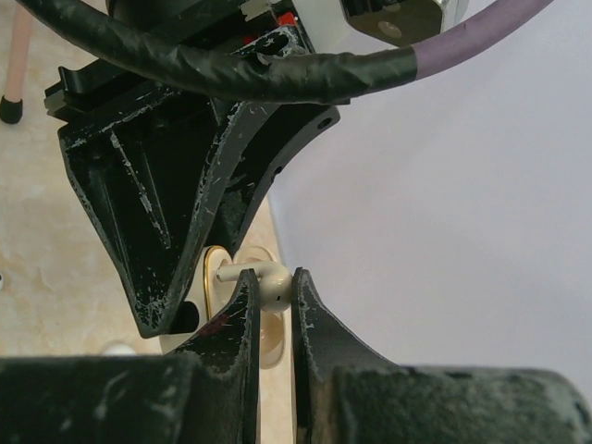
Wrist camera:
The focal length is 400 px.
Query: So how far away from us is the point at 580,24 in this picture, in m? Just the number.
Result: 0.515
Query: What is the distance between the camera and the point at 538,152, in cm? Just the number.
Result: 53.7
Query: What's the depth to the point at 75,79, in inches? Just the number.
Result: 5.7
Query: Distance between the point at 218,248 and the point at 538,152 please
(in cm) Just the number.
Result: 52.7
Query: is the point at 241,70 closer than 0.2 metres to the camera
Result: yep
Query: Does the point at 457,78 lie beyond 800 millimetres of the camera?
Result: nope
